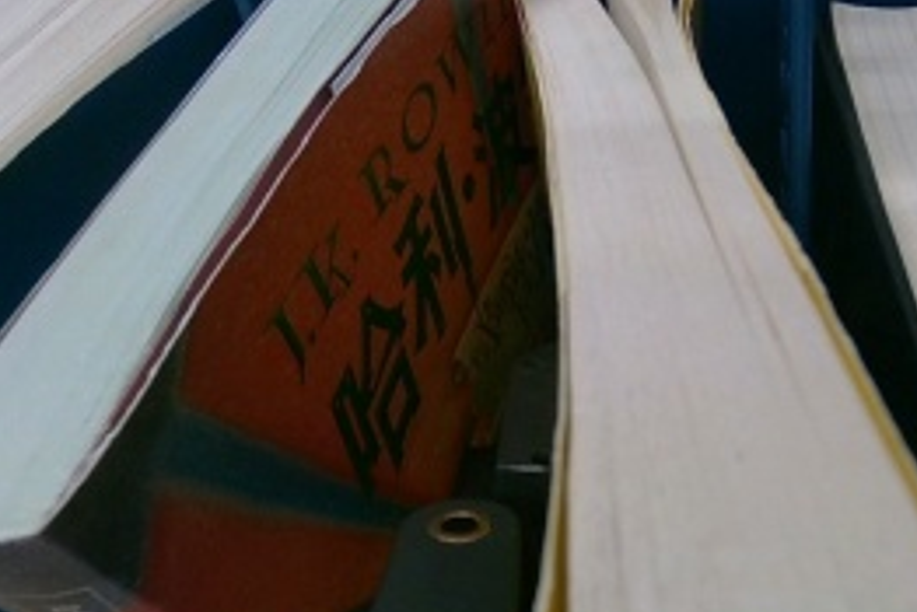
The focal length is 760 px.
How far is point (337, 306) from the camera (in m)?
0.093
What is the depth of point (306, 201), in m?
0.086
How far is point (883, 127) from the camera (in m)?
0.120
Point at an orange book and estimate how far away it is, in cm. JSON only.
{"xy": [246, 417], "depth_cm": 7.7}
